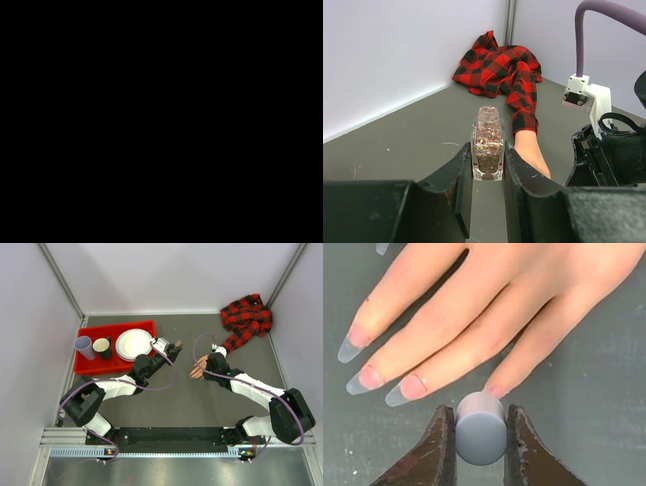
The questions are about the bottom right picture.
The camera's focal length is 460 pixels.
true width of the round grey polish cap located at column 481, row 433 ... 0.5 inches
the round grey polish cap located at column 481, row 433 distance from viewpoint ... 4.9 inches
